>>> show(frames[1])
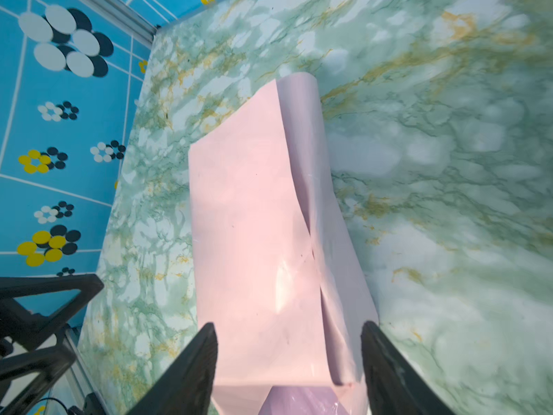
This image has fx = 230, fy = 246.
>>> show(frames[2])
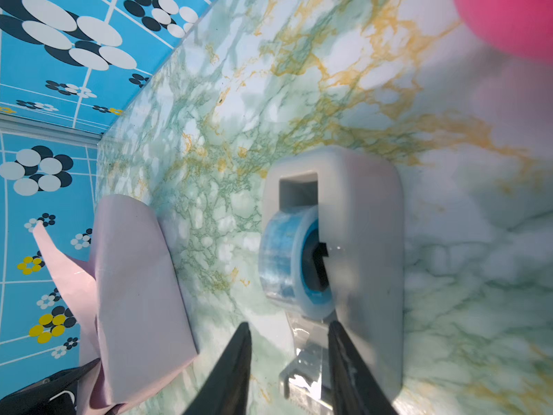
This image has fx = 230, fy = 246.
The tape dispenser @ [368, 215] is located 2 inches from the end effector's fingertips.
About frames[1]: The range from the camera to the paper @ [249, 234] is 7 inches.
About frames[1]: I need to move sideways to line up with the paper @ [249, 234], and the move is 1 inch to the left.
